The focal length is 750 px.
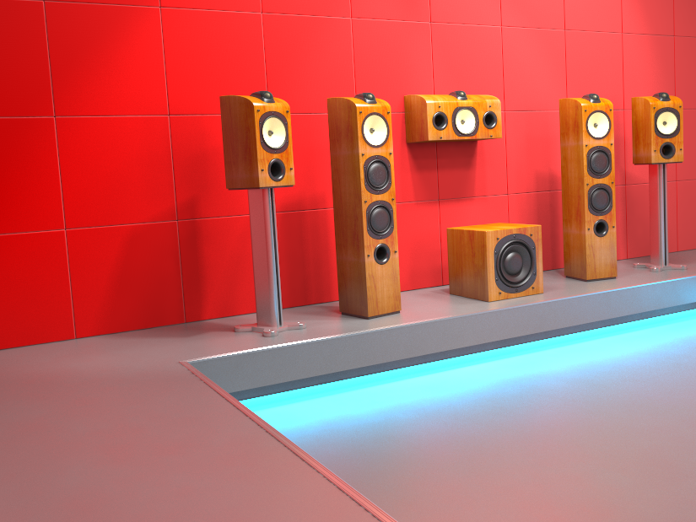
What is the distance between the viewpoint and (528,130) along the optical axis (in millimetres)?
4532

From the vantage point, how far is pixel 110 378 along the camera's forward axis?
8.94 feet

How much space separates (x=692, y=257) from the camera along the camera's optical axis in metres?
4.88

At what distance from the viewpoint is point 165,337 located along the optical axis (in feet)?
11.0

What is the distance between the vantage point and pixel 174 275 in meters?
3.63

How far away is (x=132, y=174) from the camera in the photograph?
11.5 feet

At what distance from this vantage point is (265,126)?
3.20 metres

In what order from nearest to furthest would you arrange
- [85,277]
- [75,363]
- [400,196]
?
[75,363] → [85,277] → [400,196]

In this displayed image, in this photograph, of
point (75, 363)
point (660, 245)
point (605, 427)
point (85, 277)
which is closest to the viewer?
point (605, 427)

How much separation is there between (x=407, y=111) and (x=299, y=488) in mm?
2814

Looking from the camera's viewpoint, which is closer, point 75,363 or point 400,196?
point 75,363

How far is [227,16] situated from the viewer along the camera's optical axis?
365 centimetres

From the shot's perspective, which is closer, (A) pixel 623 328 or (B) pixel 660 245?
(A) pixel 623 328

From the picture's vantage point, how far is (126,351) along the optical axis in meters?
3.14

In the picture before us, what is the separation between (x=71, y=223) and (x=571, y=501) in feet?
8.01

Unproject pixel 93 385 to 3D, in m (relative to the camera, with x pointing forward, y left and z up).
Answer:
(2.64, 0.88, -0.43)

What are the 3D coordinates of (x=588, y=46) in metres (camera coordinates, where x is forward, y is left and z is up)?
(4.70, -1.54, 1.37)

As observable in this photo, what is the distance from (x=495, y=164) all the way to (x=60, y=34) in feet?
8.06

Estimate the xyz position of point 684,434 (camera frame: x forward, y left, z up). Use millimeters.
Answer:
(2480, -1129, -583)

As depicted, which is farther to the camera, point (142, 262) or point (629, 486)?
point (142, 262)

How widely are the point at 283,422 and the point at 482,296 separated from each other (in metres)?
1.36

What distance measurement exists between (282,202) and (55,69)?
1.21 meters

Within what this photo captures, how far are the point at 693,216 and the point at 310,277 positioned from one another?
118 inches
